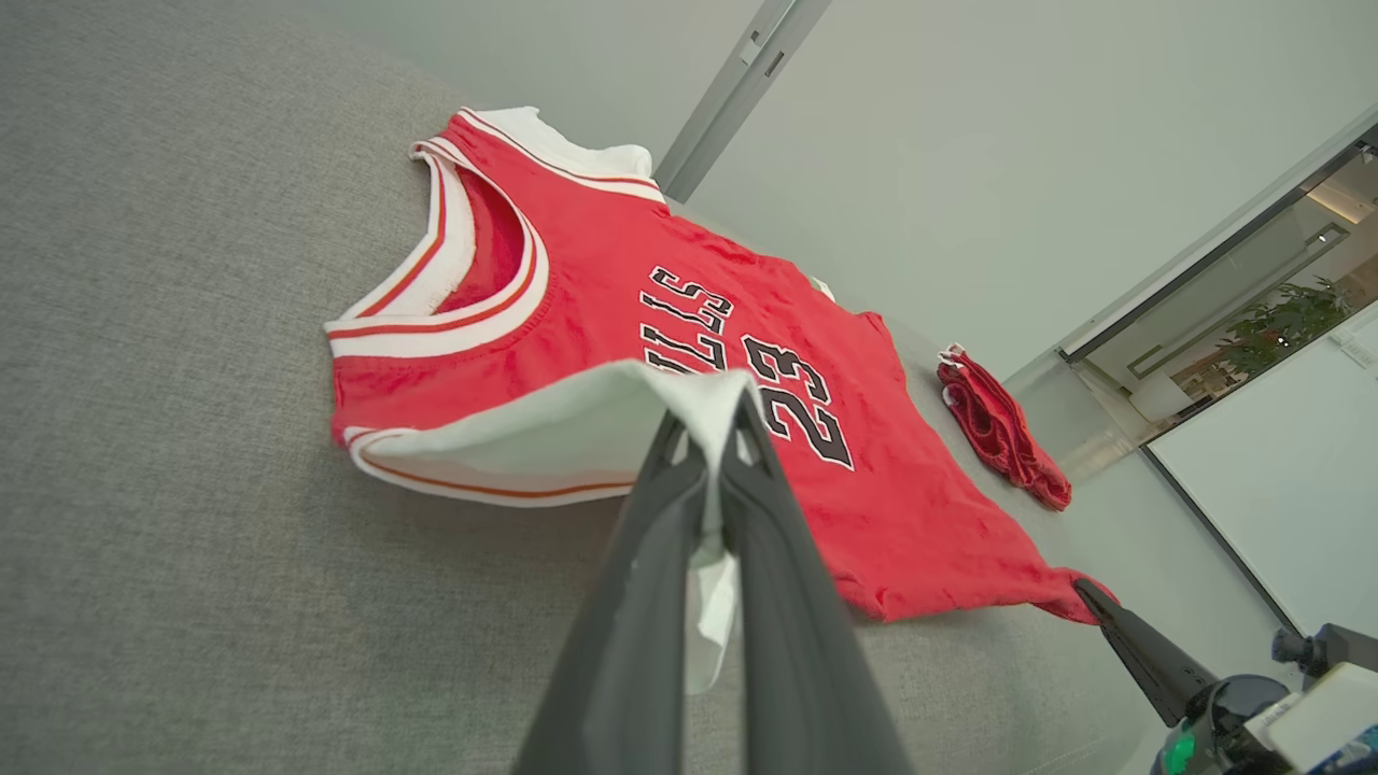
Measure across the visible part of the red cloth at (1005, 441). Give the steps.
True span: about 19.4 cm
Edge pixels: (947, 351), (1047, 505)
Span in pixels = sqrt((1047 - 947)^2 + (505 - 351)^2) = 184 px
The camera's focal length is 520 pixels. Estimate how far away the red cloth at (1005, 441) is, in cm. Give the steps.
Distance from the camera = focal length * true span / span in pixels = 520 * 19.4 / 184 = 54.8 cm
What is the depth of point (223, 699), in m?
0.13
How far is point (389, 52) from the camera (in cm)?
36.5
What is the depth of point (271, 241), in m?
0.20
